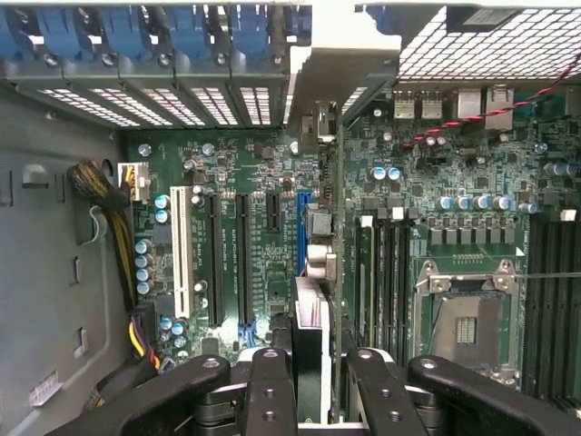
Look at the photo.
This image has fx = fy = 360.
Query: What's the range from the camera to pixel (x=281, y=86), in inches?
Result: Its depth is about 5.7 in.
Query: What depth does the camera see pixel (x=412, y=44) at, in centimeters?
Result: I'd say 15.1 cm.
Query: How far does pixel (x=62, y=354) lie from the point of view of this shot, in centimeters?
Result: The depth is 17.2 cm.
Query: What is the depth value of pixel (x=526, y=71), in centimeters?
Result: Roughly 19.0 cm from the viewpoint.
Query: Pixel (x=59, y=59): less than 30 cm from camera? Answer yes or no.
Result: Yes.
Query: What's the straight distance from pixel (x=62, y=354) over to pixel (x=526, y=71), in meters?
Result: Estimated: 0.279 m.
